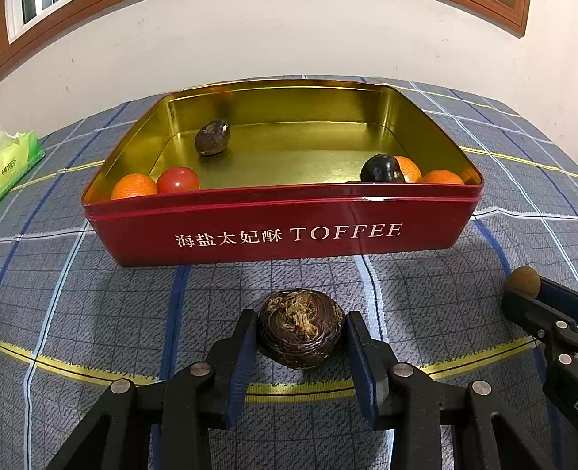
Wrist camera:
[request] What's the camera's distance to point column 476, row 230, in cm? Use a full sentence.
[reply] The z-distance from the camera to point column 476, row 230 is 16.7 cm.
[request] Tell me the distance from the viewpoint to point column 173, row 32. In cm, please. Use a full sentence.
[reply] From the viewpoint of this photo, point column 173, row 32 is 40.9 cm away.
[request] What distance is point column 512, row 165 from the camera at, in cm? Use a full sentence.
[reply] Point column 512, row 165 is at a depth of 24.2 cm.
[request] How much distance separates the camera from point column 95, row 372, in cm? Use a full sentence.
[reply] In camera coordinates, point column 95, row 372 has a depth of 10.3 cm.
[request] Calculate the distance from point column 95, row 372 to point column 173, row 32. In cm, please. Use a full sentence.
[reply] The segment joining point column 95, row 372 and point column 173, row 32 has a length of 59.6 cm.
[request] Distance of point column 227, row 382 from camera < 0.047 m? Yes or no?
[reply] No
